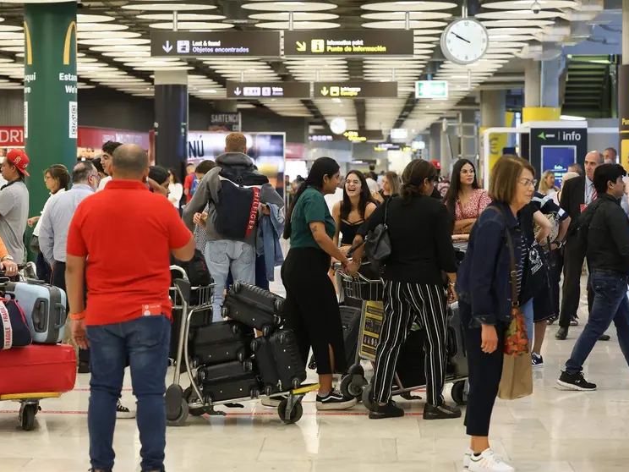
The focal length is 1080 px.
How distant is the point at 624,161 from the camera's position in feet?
41.0

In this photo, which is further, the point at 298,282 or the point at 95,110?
the point at 95,110

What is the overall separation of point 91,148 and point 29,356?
26.3 m

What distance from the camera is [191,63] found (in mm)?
23886

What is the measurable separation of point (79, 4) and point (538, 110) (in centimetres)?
1307

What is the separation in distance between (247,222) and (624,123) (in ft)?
23.4

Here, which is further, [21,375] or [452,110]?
[452,110]

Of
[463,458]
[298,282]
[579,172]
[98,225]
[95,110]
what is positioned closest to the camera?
[98,225]

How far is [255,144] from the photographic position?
23.3 m

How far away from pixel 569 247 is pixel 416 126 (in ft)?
152

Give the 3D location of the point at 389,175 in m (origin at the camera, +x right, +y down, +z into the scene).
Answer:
(0.75, -0.60, 10.85)

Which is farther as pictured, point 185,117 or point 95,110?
point 95,110

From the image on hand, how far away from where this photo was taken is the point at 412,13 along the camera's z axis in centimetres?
1539

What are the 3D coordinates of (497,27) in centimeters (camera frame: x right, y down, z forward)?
(298, -339, 1769)

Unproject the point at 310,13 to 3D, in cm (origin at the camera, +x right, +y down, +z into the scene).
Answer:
(-5, -316, 1541)

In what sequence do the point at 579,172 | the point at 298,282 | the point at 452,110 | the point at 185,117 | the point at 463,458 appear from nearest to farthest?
the point at 463,458
the point at 298,282
the point at 579,172
the point at 185,117
the point at 452,110

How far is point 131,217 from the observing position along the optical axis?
14.5 feet

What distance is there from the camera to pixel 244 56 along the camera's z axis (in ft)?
44.2

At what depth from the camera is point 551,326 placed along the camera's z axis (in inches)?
436

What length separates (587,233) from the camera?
24.1 feet

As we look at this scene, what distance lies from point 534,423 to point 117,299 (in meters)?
2.93

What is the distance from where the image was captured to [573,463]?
531cm

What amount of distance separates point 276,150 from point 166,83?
10.4ft
